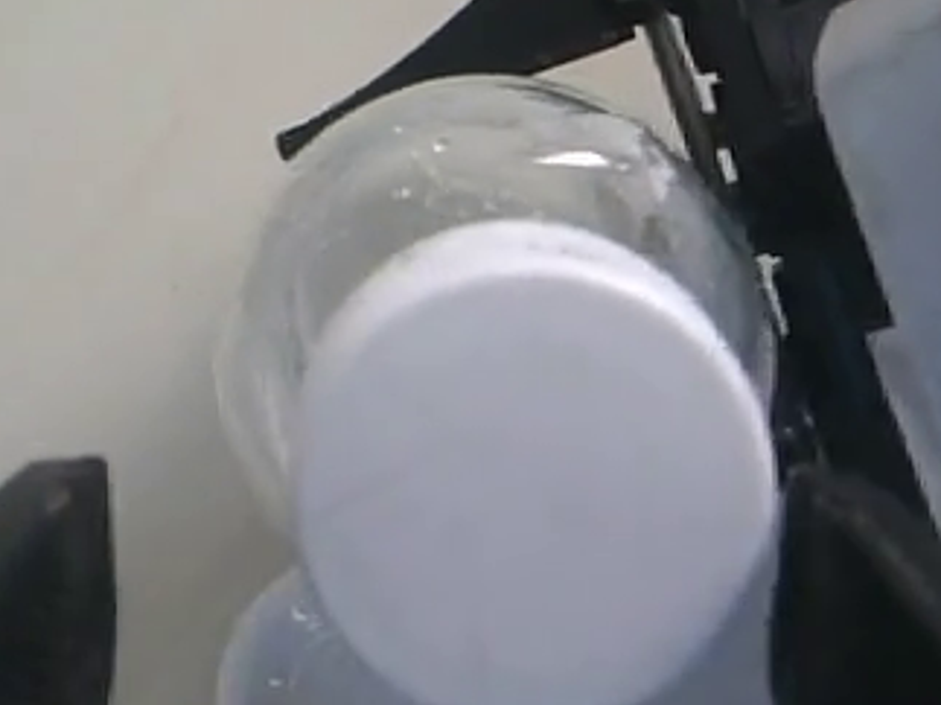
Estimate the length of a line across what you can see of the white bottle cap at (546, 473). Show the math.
Physical span ≈ 3.3 cm
Edges: (295, 473), (773, 473)
Apparent span = 773 - 295 = 478 px
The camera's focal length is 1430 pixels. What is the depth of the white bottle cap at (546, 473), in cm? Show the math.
Depth = focal length × physical span / apparent span = 1430 × 3.3 / 478 = 9.9 cm
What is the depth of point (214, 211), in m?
0.357
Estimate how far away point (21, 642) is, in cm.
9.6
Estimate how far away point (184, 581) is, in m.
0.337
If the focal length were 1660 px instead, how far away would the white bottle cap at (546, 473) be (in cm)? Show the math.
Depth = focal length × physical span / apparent span = 1660 × 3.3 / 478 = 11.5 cm
